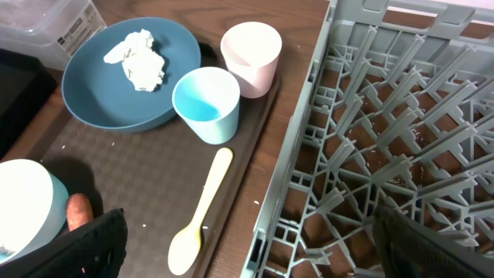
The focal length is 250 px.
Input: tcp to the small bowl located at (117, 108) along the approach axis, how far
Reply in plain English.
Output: The axial distance from the jaws to the small bowl located at (117, 108) is 29.2 cm.
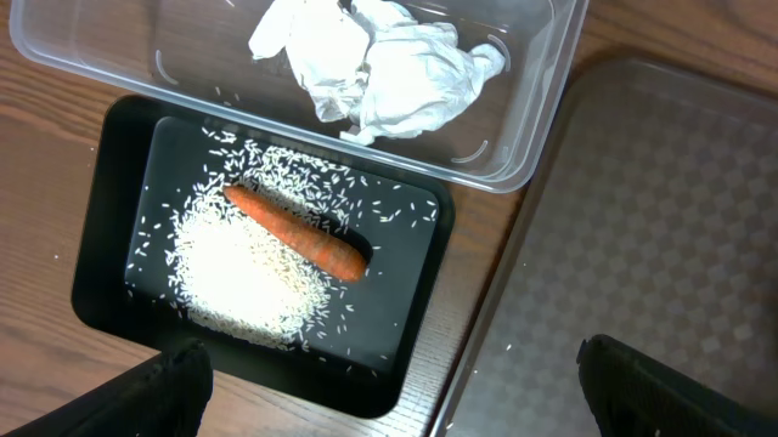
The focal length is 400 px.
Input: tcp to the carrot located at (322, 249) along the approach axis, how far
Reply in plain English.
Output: The axial distance from the jaws to the carrot located at (322, 249) is 18.9 cm.
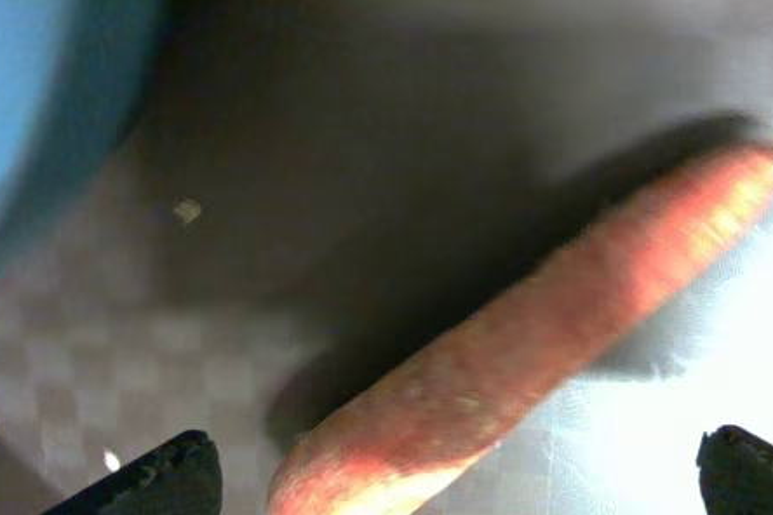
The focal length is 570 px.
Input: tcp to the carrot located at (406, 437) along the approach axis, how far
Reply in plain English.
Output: The axial distance from the jaws to the carrot located at (406, 437) is 1.3 cm.
